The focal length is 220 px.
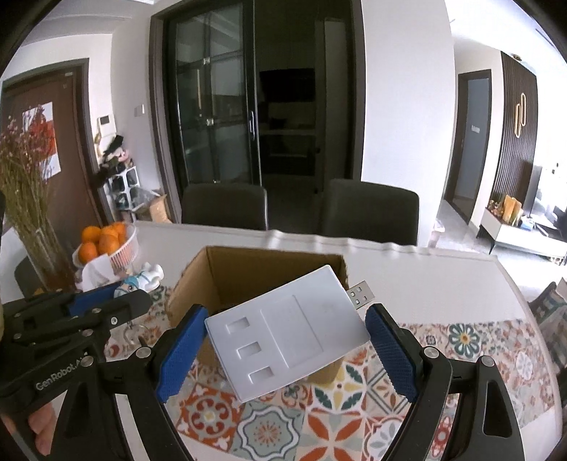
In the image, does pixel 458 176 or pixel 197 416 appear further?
pixel 458 176

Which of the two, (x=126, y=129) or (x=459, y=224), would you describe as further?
(x=459, y=224)

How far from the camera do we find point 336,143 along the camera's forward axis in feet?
4.89

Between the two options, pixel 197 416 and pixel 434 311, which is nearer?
pixel 197 416

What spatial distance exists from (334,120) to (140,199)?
1699mm

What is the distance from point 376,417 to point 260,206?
0.67 meters

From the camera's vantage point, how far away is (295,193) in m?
2.89

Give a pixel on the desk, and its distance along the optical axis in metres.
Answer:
(330,431), 0.217 metres

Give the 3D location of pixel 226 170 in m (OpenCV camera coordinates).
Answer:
(-0.451, -0.479, 1.688)

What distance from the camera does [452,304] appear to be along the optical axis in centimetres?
39.8

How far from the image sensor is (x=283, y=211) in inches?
95.79

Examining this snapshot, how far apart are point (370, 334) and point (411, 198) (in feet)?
2.55

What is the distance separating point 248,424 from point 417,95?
5.269 ft

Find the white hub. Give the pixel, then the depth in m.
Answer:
(287,329), 0.103 m

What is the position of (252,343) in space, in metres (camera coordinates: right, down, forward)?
(-0.015, 0.055, 0.099)

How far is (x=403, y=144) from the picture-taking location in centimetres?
118.1

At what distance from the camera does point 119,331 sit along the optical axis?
362mm

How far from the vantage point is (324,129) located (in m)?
1.50

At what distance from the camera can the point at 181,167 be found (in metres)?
1.73
